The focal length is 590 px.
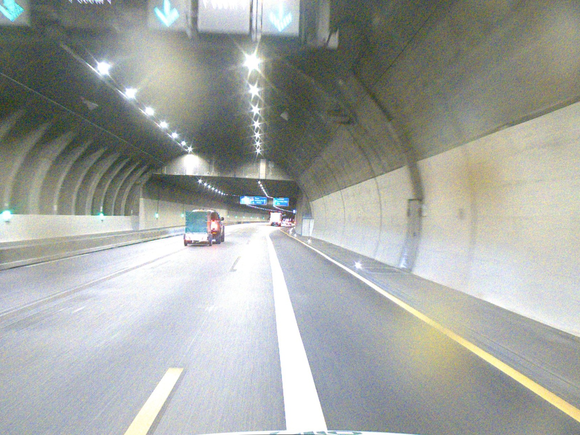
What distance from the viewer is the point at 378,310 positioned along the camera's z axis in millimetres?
10329

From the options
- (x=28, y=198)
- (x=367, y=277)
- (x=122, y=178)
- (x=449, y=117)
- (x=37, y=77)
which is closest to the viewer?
(x=449, y=117)

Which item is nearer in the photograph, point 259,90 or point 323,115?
point 323,115

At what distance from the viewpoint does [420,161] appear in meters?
15.8

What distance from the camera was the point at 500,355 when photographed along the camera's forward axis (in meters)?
6.74

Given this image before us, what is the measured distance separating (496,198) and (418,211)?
575 centimetres

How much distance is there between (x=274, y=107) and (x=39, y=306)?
69.9 ft

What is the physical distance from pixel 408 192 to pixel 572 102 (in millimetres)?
9953

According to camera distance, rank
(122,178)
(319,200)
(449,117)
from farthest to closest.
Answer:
(122,178), (319,200), (449,117)

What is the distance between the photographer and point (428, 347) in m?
7.33

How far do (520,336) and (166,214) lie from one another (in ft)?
214

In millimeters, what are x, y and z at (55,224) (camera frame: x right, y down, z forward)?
(-13888, 399, 34522)

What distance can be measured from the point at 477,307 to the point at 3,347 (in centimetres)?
768

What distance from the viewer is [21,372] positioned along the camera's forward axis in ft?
18.8

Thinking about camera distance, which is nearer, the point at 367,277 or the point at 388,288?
the point at 388,288

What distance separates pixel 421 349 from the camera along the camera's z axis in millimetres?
7236

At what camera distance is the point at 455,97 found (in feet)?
38.4

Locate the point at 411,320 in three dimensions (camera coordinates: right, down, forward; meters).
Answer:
(1.97, 1.59, 9.47)

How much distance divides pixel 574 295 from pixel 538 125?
2.55 m

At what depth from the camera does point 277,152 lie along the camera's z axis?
46.7 metres

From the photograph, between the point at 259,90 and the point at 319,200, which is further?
the point at 319,200

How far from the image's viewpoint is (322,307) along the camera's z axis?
34.9ft

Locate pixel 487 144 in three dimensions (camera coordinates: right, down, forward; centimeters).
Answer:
(375, -133, 1115)
